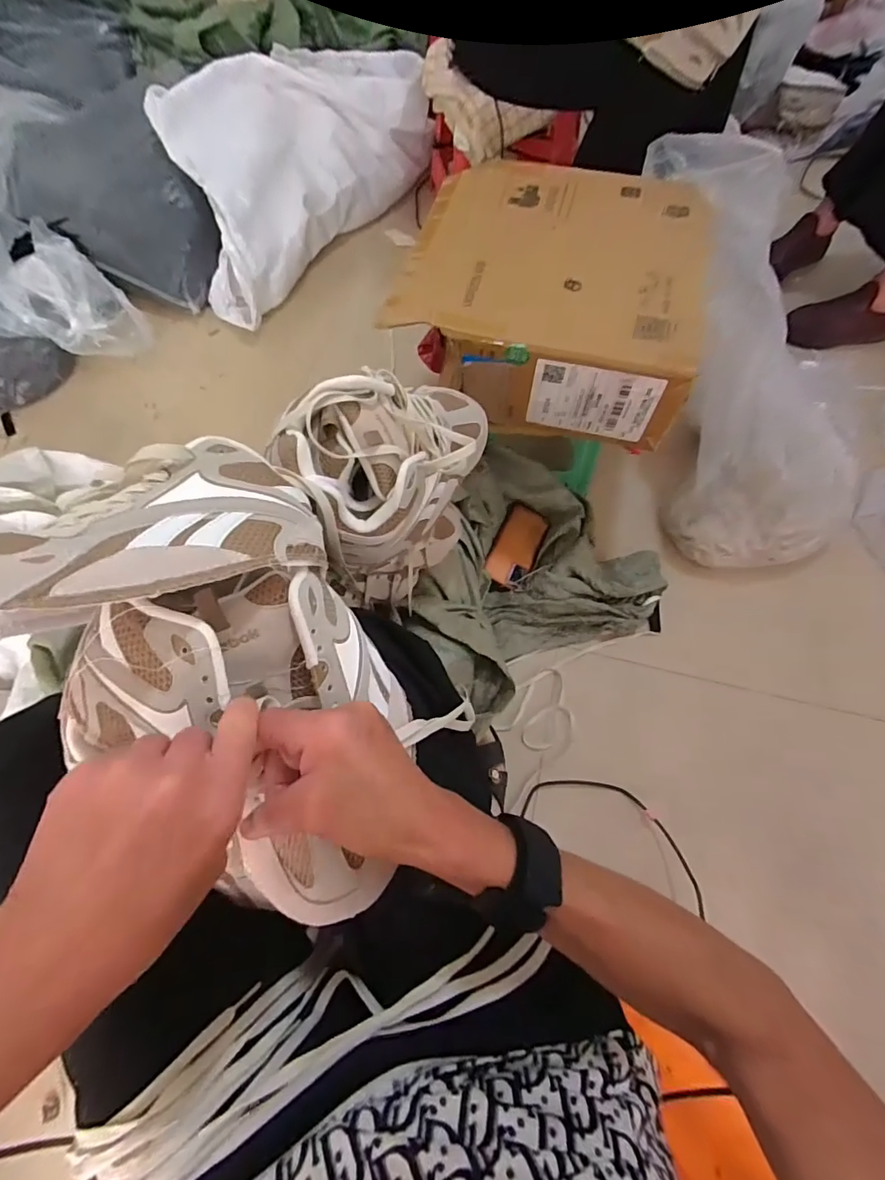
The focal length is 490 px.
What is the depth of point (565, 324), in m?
0.619
